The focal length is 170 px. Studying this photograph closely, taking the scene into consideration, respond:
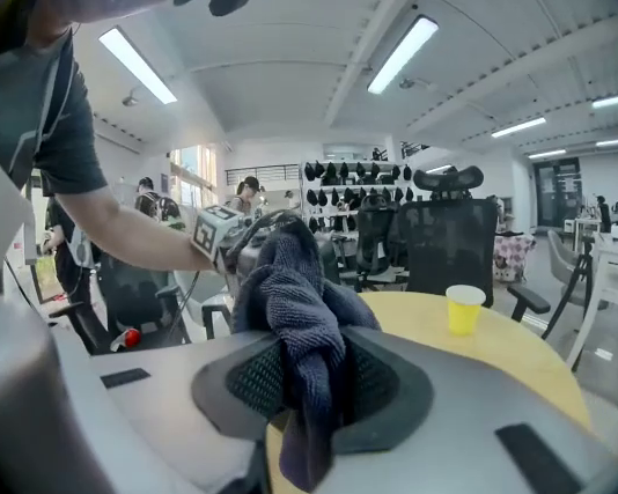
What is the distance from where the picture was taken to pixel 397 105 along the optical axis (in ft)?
7.787

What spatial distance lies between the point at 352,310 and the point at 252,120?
3.708 meters

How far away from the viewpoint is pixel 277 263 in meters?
0.085

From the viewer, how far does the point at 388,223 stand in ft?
5.879

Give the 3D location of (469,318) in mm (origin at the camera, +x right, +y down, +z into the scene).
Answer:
(288, 134, 237)

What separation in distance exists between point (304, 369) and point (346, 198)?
2.847 metres

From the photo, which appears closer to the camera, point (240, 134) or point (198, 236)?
point (198, 236)

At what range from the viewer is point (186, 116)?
7.155 ft

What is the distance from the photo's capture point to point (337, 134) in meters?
3.124

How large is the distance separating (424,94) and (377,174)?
5.295 feet

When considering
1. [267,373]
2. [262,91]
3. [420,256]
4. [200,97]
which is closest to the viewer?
[267,373]

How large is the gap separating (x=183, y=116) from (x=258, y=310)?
369.0cm

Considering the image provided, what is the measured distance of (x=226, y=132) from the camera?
2751mm

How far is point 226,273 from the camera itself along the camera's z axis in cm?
27.6

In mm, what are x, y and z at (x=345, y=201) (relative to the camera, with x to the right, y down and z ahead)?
(597, -739, 2776)

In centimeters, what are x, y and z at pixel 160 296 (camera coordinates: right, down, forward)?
(-59.9, 20.5, 57.8)

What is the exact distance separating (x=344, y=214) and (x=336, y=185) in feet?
1.601

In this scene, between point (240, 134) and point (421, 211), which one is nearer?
point (421, 211)

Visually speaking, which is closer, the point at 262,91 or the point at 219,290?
the point at 219,290

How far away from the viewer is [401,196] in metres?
2.809

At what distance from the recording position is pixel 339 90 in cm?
198.3

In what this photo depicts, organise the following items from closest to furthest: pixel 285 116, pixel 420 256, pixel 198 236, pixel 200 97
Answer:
pixel 198 236, pixel 420 256, pixel 200 97, pixel 285 116

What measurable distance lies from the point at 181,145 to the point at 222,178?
12.501ft
